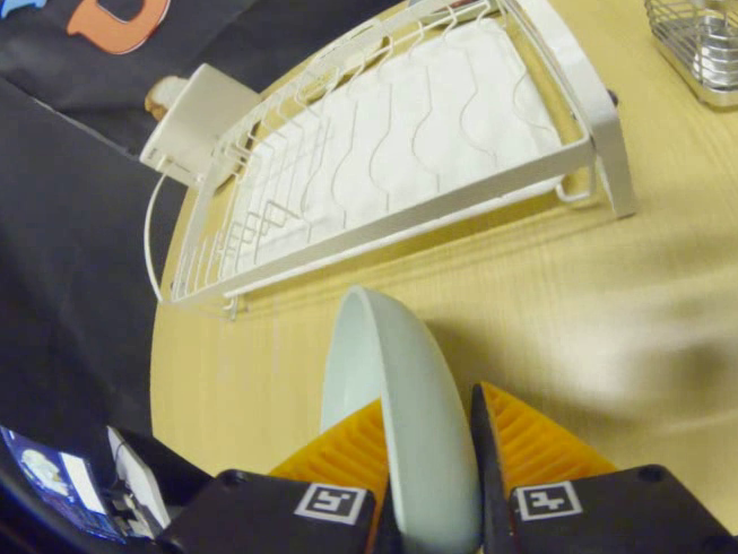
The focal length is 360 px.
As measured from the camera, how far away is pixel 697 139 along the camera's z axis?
131mm

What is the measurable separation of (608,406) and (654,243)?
0.10m

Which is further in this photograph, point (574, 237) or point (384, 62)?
point (384, 62)

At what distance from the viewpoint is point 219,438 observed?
0.35m

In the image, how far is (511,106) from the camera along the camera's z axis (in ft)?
0.73

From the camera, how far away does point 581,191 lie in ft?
0.58

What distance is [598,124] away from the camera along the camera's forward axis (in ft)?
0.32

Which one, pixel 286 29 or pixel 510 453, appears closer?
pixel 510 453

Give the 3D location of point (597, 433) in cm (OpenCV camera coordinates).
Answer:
(10.2, 9.1, 13.3)

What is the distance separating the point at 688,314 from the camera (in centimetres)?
12.0

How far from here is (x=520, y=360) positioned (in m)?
0.17

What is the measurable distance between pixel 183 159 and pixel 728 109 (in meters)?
0.64

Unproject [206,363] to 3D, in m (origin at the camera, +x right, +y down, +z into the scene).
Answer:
(-0.207, 0.124, 0.409)

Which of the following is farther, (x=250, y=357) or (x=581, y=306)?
(x=250, y=357)

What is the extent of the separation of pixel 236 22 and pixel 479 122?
0.68 m

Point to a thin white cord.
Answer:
(148,217)

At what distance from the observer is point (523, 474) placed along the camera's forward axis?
79 mm

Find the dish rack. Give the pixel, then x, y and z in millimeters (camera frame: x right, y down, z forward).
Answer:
(400, 147), at (23, -122, 284)

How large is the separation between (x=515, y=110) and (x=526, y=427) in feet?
0.76
